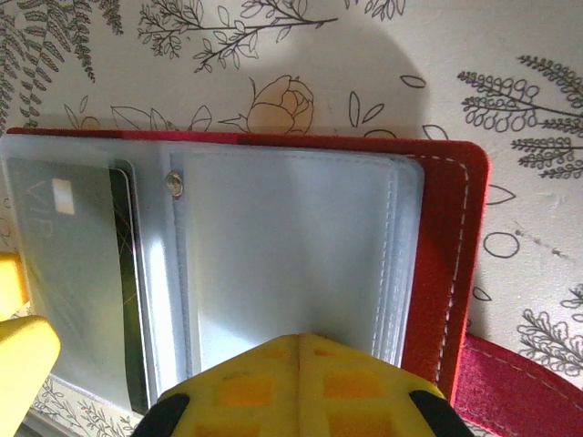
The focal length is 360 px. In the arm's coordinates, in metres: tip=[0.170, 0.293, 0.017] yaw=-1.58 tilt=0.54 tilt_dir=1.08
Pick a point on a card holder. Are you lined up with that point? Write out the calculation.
Card holder: pixel (448, 273)
Going straight down, the gripper lands at: (308, 342)
Gap right in the picture: about 0.035 m
Gap up in the picture: about 0.027 m
Picture right, in the arm's axes = (cos(yaw), sin(yaw)) = (cos(-1.58), sin(-1.58)) = (-0.009, -1.000)
Picture up, in the arm's axes = (-sin(yaw), cos(yaw)) = (1.000, -0.009)
Move = gap right * picture right + gap up * picture up = 0.035 * (-0.009, -1.000) + 0.027 * (1.000, -0.009) = (0.027, -0.035) m
Target = tip + move = (0.170, 0.293) + (0.027, -0.035) = (0.197, 0.258) m
Distance to move = sqrt(0.027^2 + (-0.035)^2) = 0.044 m
Lined up (within 0.02 m)? 0.044 >= 0.02, so no
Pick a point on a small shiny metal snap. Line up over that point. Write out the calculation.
Small shiny metal snap: pixel (173, 185)
Going straight down, the gripper lands at: (308, 342)
Gap right in the picture: about -0.035 m
Gap up in the picture: about 0.044 m
Picture right, in the arm's axes = (cos(yaw), sin(yaw)) = (cos(-1.58), sin(-1.58)) = (-0.009, -1.000)
Picture up, in the arm's axes = (-sin(yaw), cos(yaw)) = (1.000, -0.009)
Move = gap right * picture right + gap up * picture up = -0.035 * (-0.009, -1.000) + 0.044 * (1.000, -0.009) = (0.044, 0.035) m
Target = tip + move = (0.170, 0.293) + (0.044, 0.035) = (0.214, 0.328) m
Distance to move = sqrt(0.044^2 + 0.035^2) = 0.056 m
Already lined up (within 0.02 m)? 0.056 >= 0.02, so no
